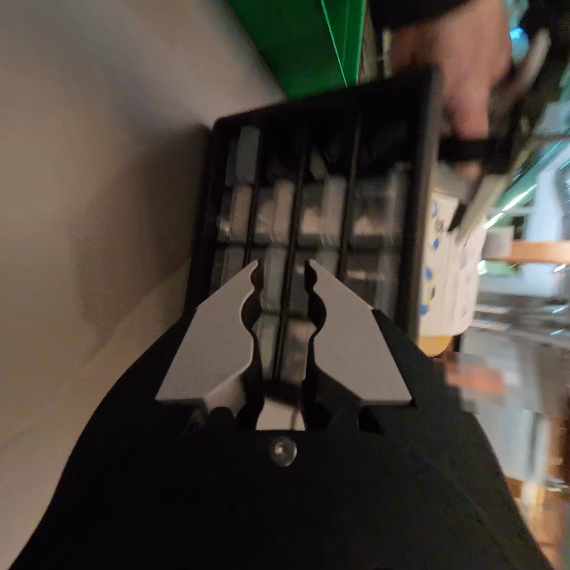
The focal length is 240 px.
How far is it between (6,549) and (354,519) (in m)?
0.240

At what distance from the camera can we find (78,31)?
15.4cm

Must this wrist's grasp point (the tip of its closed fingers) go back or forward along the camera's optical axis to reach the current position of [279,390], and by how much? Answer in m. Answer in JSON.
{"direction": "forward", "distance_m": 0.048}

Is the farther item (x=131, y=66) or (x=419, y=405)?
(x=131, y=66)

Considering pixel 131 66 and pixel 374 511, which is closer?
pixel 374 511

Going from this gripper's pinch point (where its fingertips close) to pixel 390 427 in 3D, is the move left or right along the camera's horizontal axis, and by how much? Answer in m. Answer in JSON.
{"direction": "right", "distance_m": 0.025}

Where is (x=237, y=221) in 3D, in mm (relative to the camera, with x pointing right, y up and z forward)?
(-47, 63, 235)

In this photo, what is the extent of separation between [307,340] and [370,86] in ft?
0.675

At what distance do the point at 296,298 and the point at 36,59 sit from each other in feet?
0.724

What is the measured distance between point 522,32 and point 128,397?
35.8 cm

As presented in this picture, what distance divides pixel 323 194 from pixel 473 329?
4.871 m

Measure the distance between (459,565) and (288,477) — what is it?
28mm

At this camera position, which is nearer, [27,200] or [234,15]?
[27,200]

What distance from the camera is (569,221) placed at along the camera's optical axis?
9.021 feet

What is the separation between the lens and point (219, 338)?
3.16 inches

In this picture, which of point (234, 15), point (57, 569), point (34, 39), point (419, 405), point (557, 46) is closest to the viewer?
point (57, 569)

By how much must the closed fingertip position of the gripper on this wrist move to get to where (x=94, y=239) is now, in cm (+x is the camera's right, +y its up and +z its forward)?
(-13.8, 1.8, 1.9)

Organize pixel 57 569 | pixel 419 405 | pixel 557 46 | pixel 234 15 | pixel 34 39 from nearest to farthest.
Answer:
1. pixel 57 569
2. pixel 419 405
3. pixel 34 39
4. pixel 557 46
5. pixel 234 15

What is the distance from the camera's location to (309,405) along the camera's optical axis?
185 mm

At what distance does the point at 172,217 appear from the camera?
0.229 m

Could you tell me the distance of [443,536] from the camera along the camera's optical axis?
0.128 ft

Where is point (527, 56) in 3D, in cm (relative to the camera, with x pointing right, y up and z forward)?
(18.4, 17.3, 18.1)

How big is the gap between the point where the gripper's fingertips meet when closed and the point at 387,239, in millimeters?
79

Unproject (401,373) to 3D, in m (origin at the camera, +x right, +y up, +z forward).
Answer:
(0.034, -0.026, 0.070)

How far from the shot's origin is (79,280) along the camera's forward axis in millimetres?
166

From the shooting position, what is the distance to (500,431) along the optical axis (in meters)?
3.517

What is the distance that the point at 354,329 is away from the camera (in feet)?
0.278
